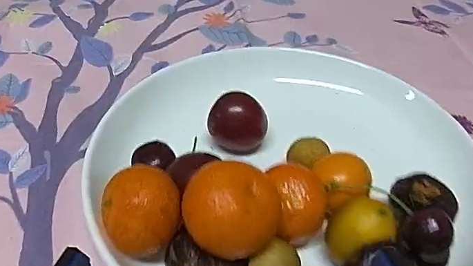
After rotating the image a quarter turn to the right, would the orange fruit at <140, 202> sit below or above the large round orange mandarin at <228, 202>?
above
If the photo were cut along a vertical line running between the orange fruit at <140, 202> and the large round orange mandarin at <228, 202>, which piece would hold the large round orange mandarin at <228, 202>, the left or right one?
right
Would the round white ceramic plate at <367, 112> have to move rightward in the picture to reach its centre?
no
